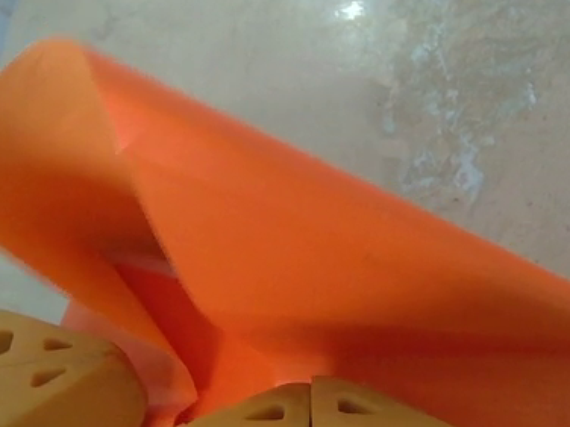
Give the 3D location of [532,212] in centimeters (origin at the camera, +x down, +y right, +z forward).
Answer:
(0.0, 10.1, 23.8)

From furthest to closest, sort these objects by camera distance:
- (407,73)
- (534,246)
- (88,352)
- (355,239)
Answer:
(407,73) → (534,246) → (88,352) → (355,239)

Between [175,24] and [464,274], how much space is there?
1.307 feet

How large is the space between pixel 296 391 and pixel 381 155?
8.56 inches

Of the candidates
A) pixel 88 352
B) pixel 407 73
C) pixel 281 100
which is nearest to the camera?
pixel 88 352

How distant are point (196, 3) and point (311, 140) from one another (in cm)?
17.2

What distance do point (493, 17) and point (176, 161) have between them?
0.762ft

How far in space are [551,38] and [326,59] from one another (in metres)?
0.12

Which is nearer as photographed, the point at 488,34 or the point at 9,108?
the point at 9,108

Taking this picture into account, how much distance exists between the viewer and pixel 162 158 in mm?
87

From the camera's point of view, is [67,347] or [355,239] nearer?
[355,239]

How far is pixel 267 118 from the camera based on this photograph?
1.155 ft

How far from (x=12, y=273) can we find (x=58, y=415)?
43.3cm

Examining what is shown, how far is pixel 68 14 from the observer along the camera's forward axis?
560mm

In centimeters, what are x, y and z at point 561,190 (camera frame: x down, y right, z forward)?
(-0.9, 11.0, 23.3)

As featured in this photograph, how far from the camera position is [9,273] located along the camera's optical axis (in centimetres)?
50.2

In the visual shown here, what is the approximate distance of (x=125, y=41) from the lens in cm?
48.1

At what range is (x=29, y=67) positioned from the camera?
0.320 ft

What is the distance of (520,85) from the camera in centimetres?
25.4

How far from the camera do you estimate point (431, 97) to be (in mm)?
283

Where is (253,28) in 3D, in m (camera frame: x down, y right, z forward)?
(-0.119, -0.020, 0.381)

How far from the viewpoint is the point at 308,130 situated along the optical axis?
1.076 ft

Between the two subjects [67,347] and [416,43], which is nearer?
[67,347]
